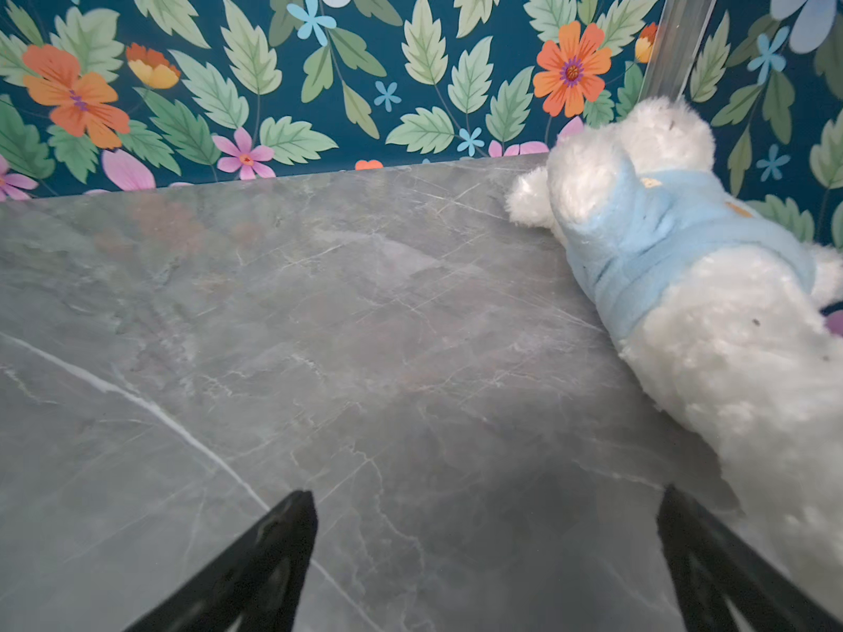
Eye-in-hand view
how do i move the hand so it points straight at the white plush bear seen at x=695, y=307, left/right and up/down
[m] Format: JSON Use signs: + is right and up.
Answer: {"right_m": 0.093, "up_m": 0.021}
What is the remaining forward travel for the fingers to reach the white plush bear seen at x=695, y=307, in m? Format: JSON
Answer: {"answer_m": 0.074}
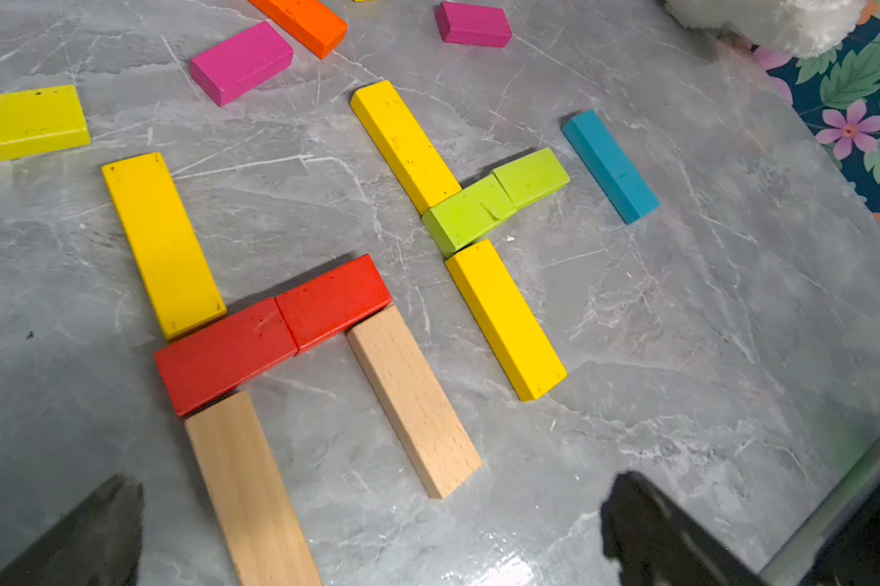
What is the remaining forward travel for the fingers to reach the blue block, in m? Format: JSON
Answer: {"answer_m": 0.292}
